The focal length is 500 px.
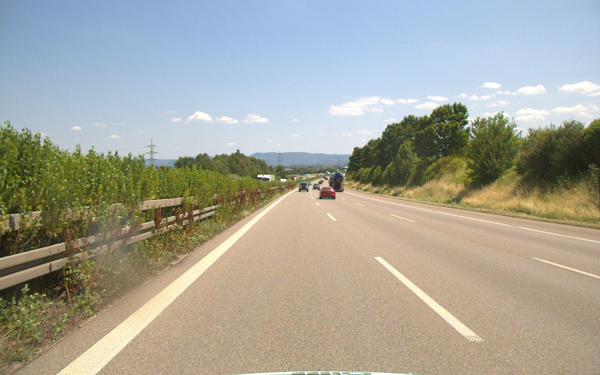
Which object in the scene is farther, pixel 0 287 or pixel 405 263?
pixel 405 263

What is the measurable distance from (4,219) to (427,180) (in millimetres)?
70426

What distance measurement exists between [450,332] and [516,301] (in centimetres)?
208

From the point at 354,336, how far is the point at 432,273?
4.32 meters

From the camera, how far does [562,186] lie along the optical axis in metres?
34.1

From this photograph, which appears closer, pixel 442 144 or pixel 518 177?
pixel 518 177

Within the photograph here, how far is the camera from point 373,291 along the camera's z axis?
24.3 feet

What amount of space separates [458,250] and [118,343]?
371 inches

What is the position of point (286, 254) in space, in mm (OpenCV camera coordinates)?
(-409, 1495, 11254)

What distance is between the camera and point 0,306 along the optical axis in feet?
16.6

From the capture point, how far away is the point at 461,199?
49052 millimetres

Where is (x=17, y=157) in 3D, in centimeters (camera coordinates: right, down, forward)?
(-328, -29, 576)

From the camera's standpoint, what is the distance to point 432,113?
260 feet

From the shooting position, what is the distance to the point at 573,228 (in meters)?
20.6

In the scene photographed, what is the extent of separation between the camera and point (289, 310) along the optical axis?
20.3ft

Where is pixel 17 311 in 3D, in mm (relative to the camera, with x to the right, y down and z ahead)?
(-2891, 1213, 5079)

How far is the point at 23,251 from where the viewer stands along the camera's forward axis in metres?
5.62

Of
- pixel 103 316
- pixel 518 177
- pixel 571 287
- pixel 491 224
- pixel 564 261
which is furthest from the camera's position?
pixel 518 177

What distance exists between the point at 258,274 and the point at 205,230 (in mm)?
6807

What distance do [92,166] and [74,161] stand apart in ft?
1.77

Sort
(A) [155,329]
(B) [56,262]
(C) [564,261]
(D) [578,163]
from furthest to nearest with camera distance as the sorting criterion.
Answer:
(D) [578,163] → (C) [564,261] → (B) [56,262] → (A) [155,329]

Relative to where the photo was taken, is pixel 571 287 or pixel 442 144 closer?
pixel 571 287

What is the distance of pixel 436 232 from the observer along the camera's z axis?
1749 cm
